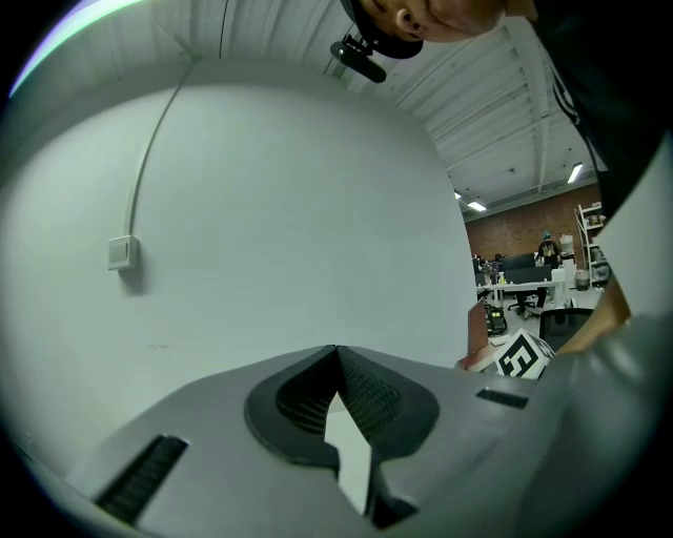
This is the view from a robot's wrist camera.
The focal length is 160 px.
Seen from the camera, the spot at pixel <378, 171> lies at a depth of 70.6 centimeters.
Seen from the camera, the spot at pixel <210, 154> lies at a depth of 38.2 centimeters.
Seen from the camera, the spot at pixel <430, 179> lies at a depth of 96.1 centimeters.
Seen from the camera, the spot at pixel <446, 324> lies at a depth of 83.7 centimeters.
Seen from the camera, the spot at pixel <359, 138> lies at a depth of 68.7 centimeters.
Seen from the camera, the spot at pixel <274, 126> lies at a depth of 49.4 centimeters.
